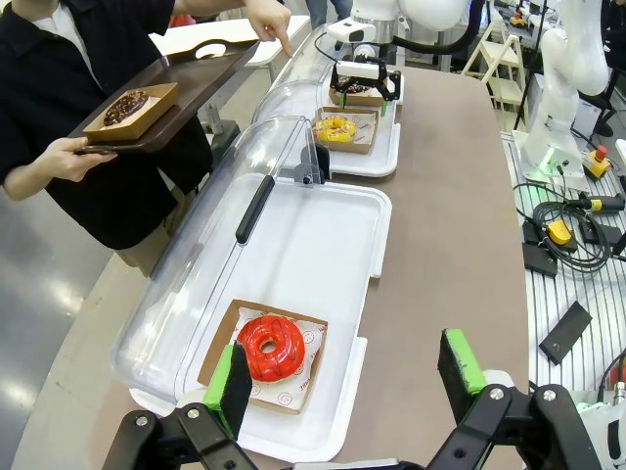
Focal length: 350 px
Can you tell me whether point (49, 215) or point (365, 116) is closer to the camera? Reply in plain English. Going with point (365, 116).
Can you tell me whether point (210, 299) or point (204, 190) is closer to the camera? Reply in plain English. Going with point (210, 299).
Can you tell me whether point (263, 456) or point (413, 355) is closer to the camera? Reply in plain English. Going with point (263, 456).
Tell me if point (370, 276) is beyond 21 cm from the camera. Yes
